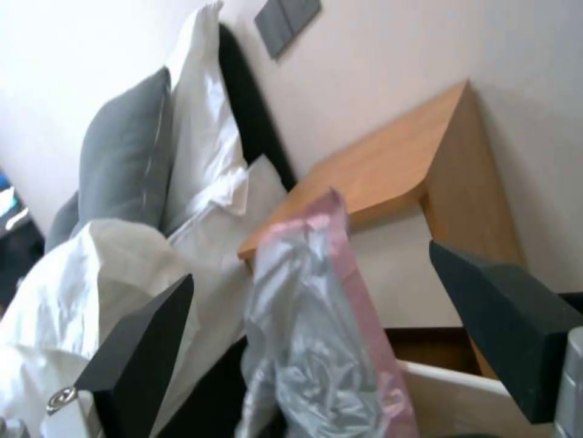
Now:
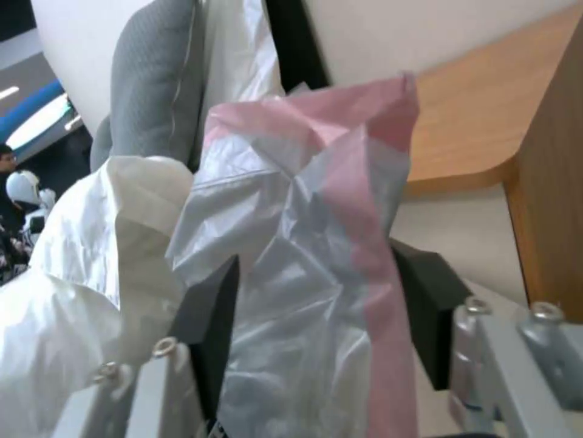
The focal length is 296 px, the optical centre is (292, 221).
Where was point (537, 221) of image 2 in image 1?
[449, 231]
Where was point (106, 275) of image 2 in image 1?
[83, 334]
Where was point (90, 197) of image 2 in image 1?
[71, 258]
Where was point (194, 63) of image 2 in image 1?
[163, 142]
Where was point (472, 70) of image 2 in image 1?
[396, 131]
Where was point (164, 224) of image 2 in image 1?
[140, 279]
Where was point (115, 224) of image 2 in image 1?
[96, 280]
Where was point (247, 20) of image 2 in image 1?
[211, 104]
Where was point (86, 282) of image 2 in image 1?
[60, 345]
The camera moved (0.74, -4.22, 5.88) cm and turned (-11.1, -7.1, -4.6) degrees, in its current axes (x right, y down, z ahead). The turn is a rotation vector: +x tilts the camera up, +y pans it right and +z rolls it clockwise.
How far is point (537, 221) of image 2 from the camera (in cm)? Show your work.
Match in image 1: (449, 231)
Lens distortion: small
Without the rotation = (449, 231) rotated by (11.1, 7.1, 4.6) degrees = (502, 187)
Disparity in x = 502 - 537 = -35 px
Pixels from centre = 502 - 292 = 210 px
Depth = (focal length · move right - pixels from centre · move ahead) / disparity = (296 · 0.74 - 210 · 5.88) / (-35) = (219.04 - 1234.8) / (-35) = -1015.76 / (-35) = 29.0 cm
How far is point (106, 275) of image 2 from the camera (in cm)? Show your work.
Match in image 1: (83, 334)
Lens distortion: small, but non-square pixels can throw off triangulation
Depth by eye ≈ 39.3 cm
